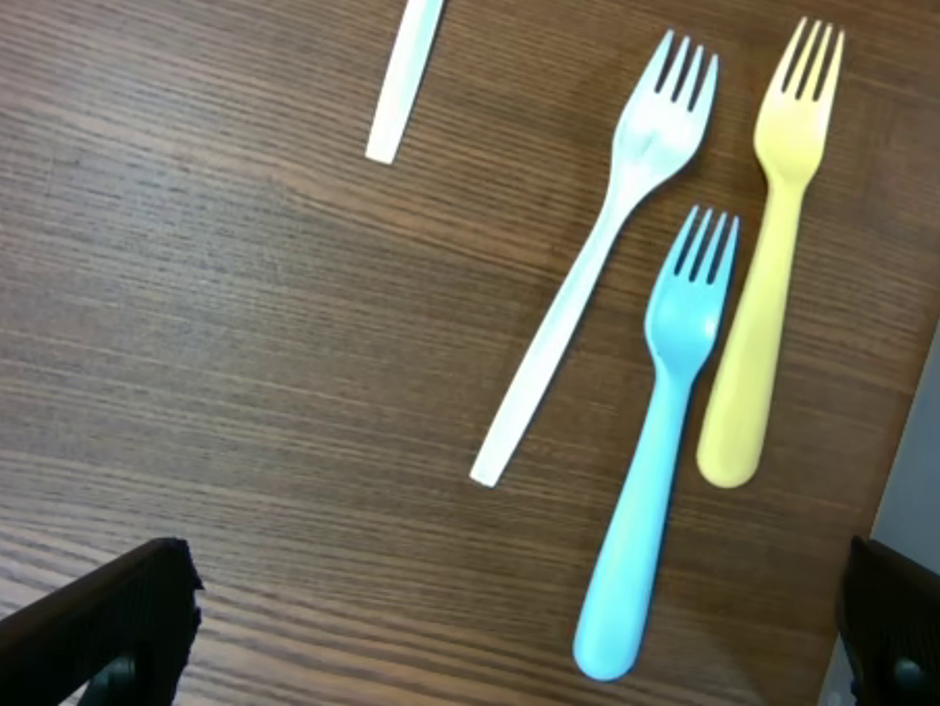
If I put my fingers on the left side of the white handle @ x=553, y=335, from the camera's view, are they between the white handle and the pale-yellow plastic fork @ x=797, y=102?
no

Laying a cloth over one half of the frame, right or left, which half leaves the pale-yellow plastic fork @ x=797, y=102 covered?
right

A scanner reads this picture one horizontal line at a time, beginning with the bottom line. Which of the blue fork @ x=687, y=302 or the pale-yellow plastic fork @ x=797, y=102 does it reach first?
the blue fork

Want the blue fork @ x=687, y=302 closer to the image centre? Push it from which side, left or right?
right

From the camera's view, to which side is the gripper displaced from the blue fork @ x=687, y=302, left or right?
left

